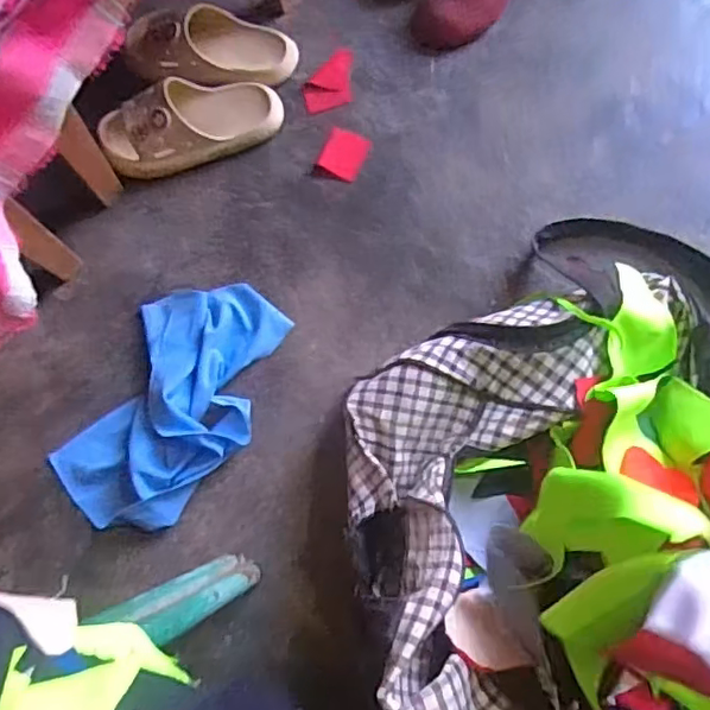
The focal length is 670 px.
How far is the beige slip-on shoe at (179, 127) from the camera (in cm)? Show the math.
Edges: (104, 153), (278, 94)
Real size parallel to the image plane ≈ 22.1 cm
Size in pixels = √((278 - 104)² + (153 - 94)²) = 184 px
Depth = focal length × real size / size in pixels = 670 × 22.1 / 184 = 80.5 cm
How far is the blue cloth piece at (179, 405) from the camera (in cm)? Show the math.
Edges: (248, 285), (98, 529)
Real size parallel to the image plane ≈ 30.5 cm
Size in pixels = √((248 - 98)² + (529 - 285)²) = 286 px
Depth = focal length × real size / size in pixels = 670 × 30.5 / 286 = 71.5 cm
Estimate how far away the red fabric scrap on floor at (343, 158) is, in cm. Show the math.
Edges: (355, 132), (331, 178)
Real size parallel to the image plane ≈ 6.3 cm
Size in pixels = √((355 - 331)² + (178 - 132)²) = 52 px
Depth = focal length × real size / size in pixels = 670 × 6.3 / 52 = 81.2 cm
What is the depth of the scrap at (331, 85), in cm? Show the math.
Edges: (335, 51), (335, 108)
Real size parallel to the image plane ≈ 7.1 cm
Size in pixels = 108 - 51 = 57 px
Depth = focal length × real size / size in pixels = 670 × 7.1 / 57 = 83.5 cm
